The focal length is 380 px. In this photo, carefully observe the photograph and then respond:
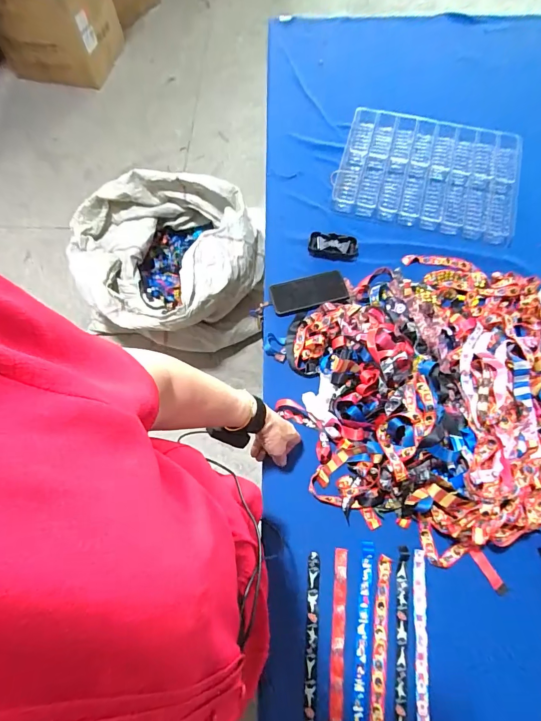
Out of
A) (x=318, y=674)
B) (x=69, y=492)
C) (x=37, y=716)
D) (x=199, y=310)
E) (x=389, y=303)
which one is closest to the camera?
(x=37, y=716)

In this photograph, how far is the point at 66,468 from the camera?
18.8 cm

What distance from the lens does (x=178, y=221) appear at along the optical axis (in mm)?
1617

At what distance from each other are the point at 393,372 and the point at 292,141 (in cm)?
77.1

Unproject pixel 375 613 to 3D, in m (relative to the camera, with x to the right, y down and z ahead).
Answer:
(0.178, 0.429, 0.590)

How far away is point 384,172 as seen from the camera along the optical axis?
3.361 ft

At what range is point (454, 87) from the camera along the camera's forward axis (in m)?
1.450

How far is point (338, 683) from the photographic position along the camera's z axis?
548 mm

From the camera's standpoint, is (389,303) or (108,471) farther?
(389,303)

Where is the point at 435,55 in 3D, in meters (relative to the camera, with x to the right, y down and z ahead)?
(0.549, -0.992, 1.385)

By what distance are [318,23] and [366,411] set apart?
1301mm

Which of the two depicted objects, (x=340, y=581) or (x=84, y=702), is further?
(x=340, y=581)

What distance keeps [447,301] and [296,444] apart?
0.459m

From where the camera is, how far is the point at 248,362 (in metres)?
1.765

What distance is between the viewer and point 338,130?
1.082 meters

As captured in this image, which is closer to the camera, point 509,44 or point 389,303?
point 389,303

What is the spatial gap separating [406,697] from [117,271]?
4.875ft

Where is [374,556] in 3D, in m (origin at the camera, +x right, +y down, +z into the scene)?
(0.181, 0.346, 0.623)

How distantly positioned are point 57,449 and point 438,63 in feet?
5.687

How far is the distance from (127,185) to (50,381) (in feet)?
5.049

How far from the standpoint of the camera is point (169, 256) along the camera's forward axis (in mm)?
1665

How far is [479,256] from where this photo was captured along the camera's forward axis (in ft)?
3.030

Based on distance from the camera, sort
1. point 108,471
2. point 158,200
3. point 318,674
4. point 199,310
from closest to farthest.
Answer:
point 108,471 < point 318,674 < point 199,310 < point 158,200
